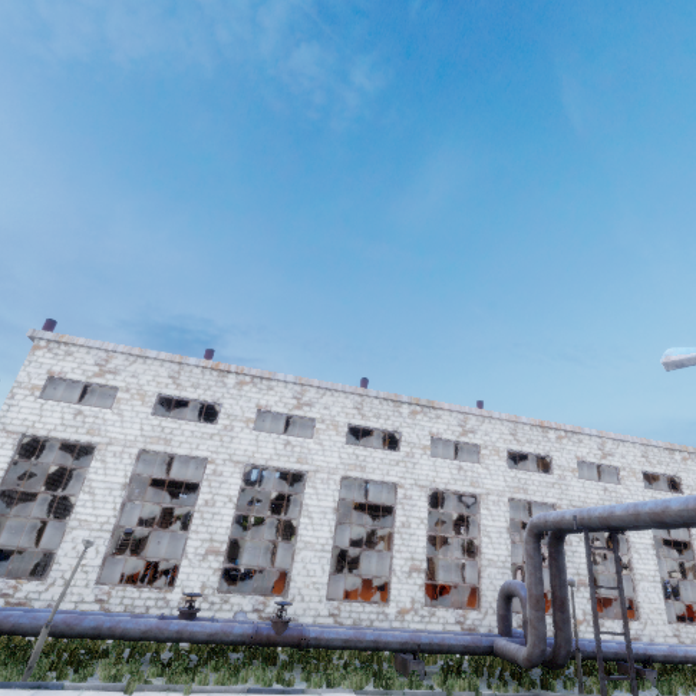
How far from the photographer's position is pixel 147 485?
36.7 meters

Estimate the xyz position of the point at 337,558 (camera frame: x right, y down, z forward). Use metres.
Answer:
(-0.54, 16.94, 38.37)

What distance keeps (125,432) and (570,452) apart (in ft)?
75.5

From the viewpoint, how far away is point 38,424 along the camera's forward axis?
68.6 feet

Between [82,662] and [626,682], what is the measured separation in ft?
60.2

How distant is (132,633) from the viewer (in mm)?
15257

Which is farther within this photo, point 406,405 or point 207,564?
point 406,405

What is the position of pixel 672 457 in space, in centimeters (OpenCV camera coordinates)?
(2022, 686, 2716)

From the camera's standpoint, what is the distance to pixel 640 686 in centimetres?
1682

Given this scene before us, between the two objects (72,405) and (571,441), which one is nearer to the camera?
(72,405)

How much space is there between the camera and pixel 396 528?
22274mm

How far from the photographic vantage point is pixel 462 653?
1689 cm

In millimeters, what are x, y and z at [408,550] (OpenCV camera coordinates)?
(2959, 9494, 22033)

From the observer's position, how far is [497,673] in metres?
18.1

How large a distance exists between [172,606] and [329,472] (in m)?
7.87

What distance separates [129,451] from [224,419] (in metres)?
3.99

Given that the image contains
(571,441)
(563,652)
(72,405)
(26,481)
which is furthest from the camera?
(571,441)

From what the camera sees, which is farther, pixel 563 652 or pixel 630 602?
pixel 630 602

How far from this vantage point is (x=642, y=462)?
26536mm

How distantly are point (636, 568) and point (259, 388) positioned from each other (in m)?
22.1

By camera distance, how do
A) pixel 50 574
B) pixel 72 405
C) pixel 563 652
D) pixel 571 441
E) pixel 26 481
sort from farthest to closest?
pixel 571 441
pixel 26 481
pixel 72 405
pixel 50 574
pixel 563 652

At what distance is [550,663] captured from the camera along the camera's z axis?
15.3 metres

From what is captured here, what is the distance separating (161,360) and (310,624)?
1318 cm
